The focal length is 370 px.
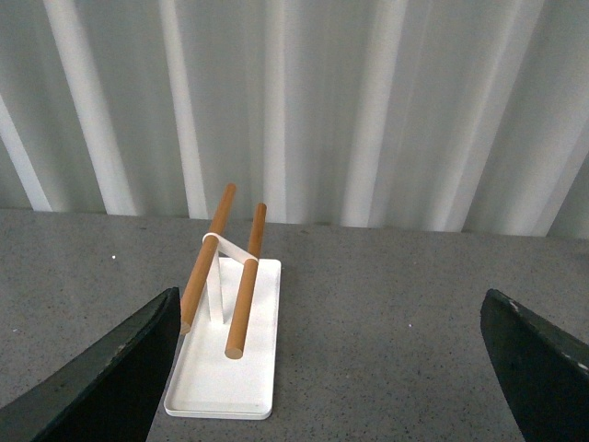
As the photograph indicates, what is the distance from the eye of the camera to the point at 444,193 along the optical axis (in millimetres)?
638

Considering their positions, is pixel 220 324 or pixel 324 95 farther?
pixel 324 95

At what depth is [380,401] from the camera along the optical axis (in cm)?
37.7

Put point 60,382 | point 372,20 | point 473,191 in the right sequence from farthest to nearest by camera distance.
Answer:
point 473,191 > point 372,20 > point 60,382

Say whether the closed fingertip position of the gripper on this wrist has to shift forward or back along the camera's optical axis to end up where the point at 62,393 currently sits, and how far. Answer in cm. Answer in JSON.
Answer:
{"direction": "back", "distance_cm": 4.0}

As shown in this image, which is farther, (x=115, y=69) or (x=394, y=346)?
(x=115, y=69)

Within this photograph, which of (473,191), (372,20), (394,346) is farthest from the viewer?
(473,191)

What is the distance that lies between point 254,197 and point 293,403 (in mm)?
400

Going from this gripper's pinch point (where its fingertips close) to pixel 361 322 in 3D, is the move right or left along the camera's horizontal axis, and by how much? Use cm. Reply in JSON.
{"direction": "right", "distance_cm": 7.7}

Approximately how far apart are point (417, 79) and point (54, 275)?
0.607 meters

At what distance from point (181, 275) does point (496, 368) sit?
497 mm

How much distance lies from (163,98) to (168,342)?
0.576m

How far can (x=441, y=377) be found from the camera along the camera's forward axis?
0.406m

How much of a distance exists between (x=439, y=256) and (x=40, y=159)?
2.286 ft

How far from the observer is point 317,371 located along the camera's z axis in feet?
1.333

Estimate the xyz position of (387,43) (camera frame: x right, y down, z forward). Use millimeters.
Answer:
(130, -253, 505)

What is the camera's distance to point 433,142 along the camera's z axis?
60.7 cm

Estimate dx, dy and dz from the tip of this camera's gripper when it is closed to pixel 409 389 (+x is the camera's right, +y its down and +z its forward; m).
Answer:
(0.114, 0.154, 0.289)

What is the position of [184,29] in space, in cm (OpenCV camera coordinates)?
(-14.8, -26.5, 49.1)

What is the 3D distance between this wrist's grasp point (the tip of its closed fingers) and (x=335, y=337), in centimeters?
36.8

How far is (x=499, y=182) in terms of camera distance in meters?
0.648

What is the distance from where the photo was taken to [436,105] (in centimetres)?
57.5

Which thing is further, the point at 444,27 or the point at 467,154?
the point at 467,154

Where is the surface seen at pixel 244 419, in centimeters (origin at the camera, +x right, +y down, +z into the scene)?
(-4.9, 18.8, 35.7)

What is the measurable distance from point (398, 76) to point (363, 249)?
0.895 feet

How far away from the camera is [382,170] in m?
0.616

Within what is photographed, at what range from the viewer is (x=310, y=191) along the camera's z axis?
65.8 centimetres
